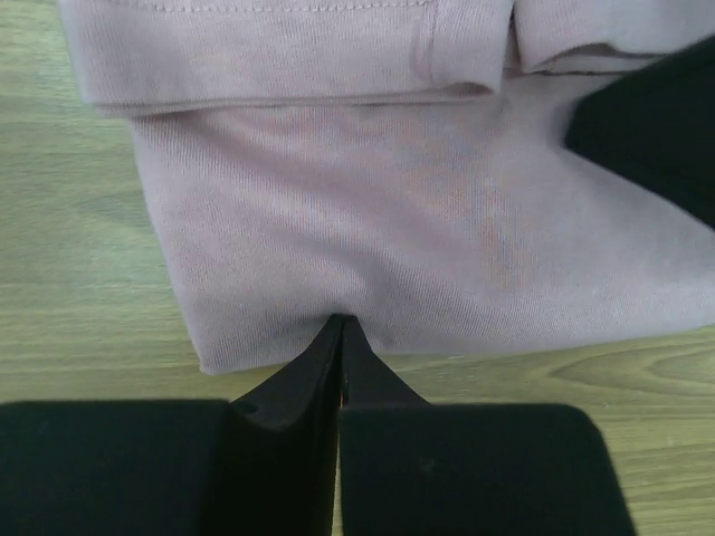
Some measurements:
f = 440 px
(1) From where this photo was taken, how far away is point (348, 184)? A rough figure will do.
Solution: about 128 mm
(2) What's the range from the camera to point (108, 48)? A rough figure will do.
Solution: about 96 mm
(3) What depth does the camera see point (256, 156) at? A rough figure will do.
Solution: about 122 mm
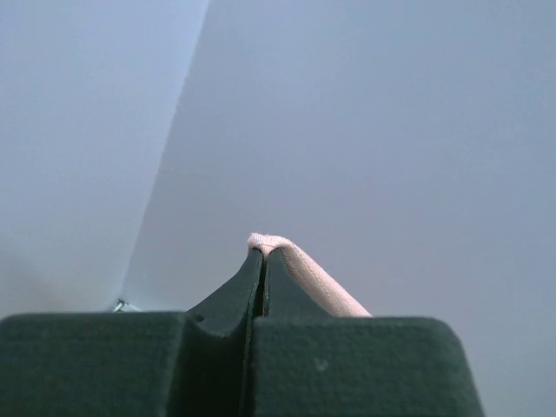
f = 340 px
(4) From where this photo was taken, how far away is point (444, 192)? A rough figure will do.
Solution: about 557 mm
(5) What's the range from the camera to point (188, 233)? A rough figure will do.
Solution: about 703 mm
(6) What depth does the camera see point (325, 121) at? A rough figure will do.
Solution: about 548 mm
